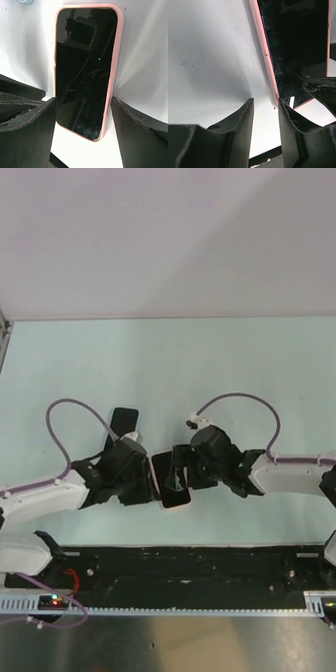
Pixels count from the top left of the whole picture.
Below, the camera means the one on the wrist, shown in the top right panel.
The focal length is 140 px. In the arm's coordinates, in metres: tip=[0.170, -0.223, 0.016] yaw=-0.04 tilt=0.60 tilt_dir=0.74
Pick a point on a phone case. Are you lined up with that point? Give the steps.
Phone case: pixel (266, 52)
Spot straight below the gripper: (261, 96)
Offset right in the image: about 0.002 m
Offset up in the image: about 0.052 m
Image right, in the arm's axes = (cos(yaw), sin(yaw)) = (cos(-0.04), sin(-0.04)) = (0.999, -0.040)
Image up, in the arm's axes = (-sin(yaw), cos(yaw)) = (0.040, 0.999)
Move = offset right * image right + offset up * image up = 0.002 * (0.999, -0.040) + 0.052 * (0.040, 0.999) = (0.004, 0.052) m
New position = tip + move = (0.170, -0.223) + (0.004, 0.052) = (0.174, -0.171) m
Length of the move = sqrt(0.004^2 + 0.052^2) = 0.052 m
Lined up (within 0.02 m)? 0.052 >= 0.02, so no
